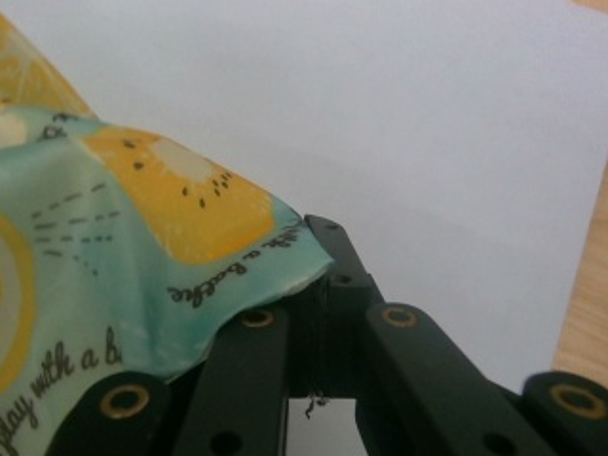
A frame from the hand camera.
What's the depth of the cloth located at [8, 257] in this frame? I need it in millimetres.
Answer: around 79 mm
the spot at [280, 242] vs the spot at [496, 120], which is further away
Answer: the spot at [496, 120]
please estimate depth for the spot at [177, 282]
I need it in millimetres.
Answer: around 81 mm
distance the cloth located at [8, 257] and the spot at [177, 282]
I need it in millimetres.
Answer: around 36 mm
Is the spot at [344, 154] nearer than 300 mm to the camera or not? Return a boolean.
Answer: true
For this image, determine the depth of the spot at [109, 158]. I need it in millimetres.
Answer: around 89 mm
